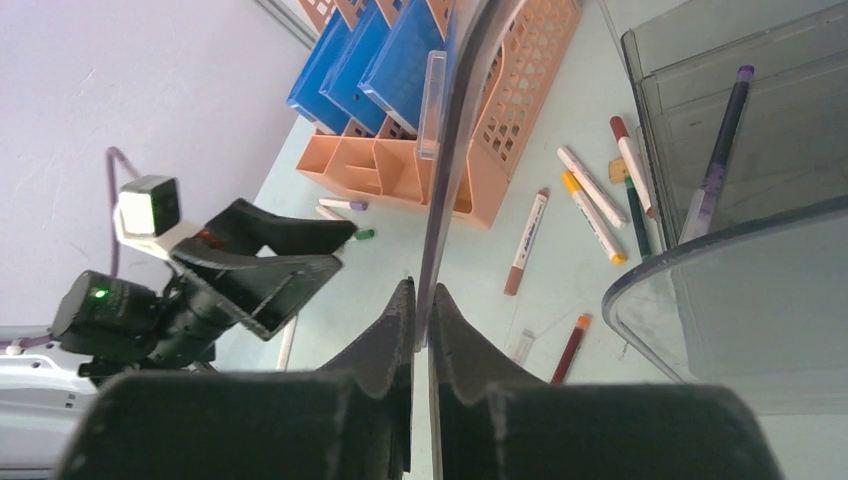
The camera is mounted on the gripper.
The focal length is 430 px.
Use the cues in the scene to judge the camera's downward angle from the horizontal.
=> 45°
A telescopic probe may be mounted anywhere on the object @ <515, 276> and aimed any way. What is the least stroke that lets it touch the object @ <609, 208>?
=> 3.2 cm
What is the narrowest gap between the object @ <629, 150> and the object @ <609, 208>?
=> 1.8 cm
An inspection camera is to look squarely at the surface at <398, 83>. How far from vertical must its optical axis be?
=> 88°
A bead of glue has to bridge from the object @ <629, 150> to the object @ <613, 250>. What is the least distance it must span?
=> 3.6 cm
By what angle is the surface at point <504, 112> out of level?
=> 88°
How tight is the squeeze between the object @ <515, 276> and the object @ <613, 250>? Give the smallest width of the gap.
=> 2.4 cm
